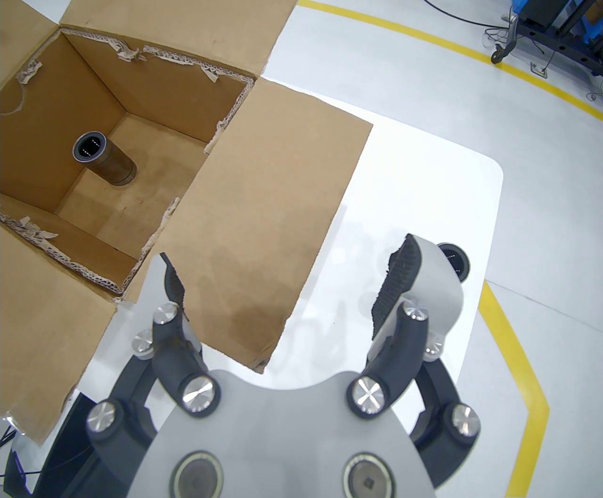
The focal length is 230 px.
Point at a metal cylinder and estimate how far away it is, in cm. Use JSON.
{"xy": [95, 151], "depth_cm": 31.4}
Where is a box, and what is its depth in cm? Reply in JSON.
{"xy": [258, 160], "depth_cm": 18.9}
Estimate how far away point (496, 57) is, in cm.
121.7
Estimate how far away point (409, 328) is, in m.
0.073
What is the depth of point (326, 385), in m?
0.061
